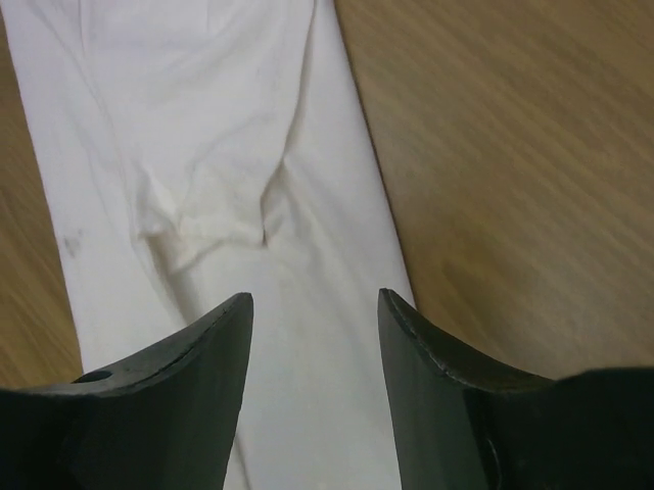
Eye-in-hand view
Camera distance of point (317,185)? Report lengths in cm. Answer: 24.4 centimeters
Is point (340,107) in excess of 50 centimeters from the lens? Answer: no
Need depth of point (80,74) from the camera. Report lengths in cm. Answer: 30.5 centimeters
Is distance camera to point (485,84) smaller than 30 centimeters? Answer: yes
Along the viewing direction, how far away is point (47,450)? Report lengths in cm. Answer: 4.7 centimeters
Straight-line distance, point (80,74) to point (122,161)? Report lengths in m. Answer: 0.081 meters
